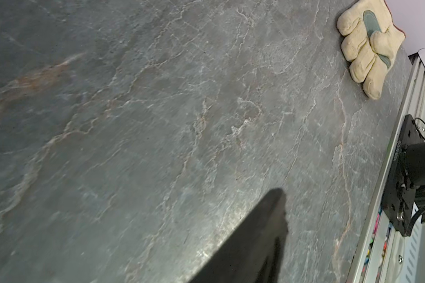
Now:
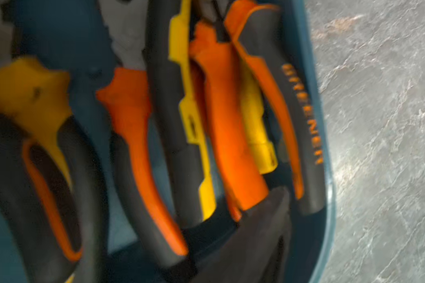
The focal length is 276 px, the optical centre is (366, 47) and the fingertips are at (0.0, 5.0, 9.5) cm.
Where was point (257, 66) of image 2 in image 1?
out of view
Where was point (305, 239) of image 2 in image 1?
out of view
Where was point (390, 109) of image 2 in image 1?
[183, 147]
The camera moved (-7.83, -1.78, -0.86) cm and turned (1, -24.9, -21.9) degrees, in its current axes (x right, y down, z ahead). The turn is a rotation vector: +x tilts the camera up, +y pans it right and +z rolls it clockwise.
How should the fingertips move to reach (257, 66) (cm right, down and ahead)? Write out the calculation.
Same point in image 1: out of view, so can't triangulate
Estimated depth ≈ 12.1 cm
Right of the camera = (x − centre x) × depth / focal length = (257 − 366) × 12.1 / 276 = -4.8 cm
Down from the camera = (y − centre y) × depth / focal length = (66 − 47) × 12.1 / 276 = 0.8 cm
Offset = (right, down, depth) − fingertips = (-4.8, 0.8, 12.1) − (0.0, 5.0, 9.5) = (-4.8, -4.2, 2.6) cm
Would the fingertips close on that exact spot? no
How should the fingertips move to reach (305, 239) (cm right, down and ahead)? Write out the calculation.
Same point in image 1: out of view, so can't triangulate
Estimated depth ≈ 13.6 cm
Right of the camera ≈ -3.0 cm
Down from the camera ≈ 8.9 cm
Offset = (right, down, depth) − fingertips = (-3.0, 8.9, 13.6) − (0.0, 5.0, 9.5) = (-3.0, 3.9, 4.1) cm
Would the fingertips close on that exact spot? no
